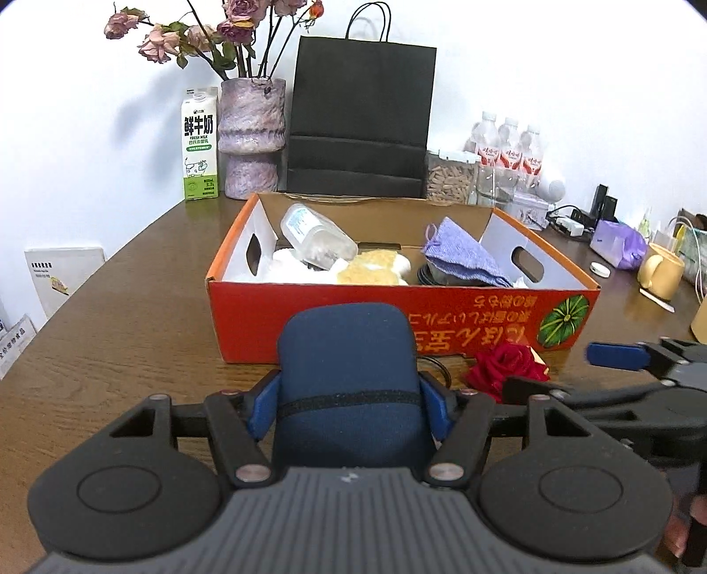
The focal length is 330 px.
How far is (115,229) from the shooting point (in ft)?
2.449

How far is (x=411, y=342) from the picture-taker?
151 millimetres

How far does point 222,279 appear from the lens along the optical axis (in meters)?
0.218

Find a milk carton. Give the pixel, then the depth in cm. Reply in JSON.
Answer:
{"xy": [200, 144], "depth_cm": 56.8}

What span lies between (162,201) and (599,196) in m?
1.203

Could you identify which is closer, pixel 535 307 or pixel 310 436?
pixel 310 436

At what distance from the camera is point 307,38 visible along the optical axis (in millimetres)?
473

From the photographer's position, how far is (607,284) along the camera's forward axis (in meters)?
0.442

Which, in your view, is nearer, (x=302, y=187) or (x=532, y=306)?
(x=532, y=306)

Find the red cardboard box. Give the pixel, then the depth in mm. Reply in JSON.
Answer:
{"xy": [442, 315], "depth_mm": 232}

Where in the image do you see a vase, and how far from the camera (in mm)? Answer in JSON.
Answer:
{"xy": [252, 133], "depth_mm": 544}

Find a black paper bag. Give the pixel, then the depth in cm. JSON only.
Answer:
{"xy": [360, 119], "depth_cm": 55.4}

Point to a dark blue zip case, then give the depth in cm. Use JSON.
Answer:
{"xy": [347, 375], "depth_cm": 13.3}

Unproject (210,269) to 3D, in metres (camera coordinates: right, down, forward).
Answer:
(-0.096, -0.018, 0.212)

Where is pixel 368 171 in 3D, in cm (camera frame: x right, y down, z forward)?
(3.4, -23.8, 60.3)

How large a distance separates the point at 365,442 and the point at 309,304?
11.7 centimetres

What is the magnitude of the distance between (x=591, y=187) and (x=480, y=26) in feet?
1.767

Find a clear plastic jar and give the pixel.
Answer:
(316,236)

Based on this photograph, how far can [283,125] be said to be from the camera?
0.579m

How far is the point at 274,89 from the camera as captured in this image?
521 millimetres

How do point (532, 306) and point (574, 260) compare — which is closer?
point (532, 306)

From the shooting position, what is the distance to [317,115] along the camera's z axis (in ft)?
1.797

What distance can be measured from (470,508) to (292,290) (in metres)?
0.175
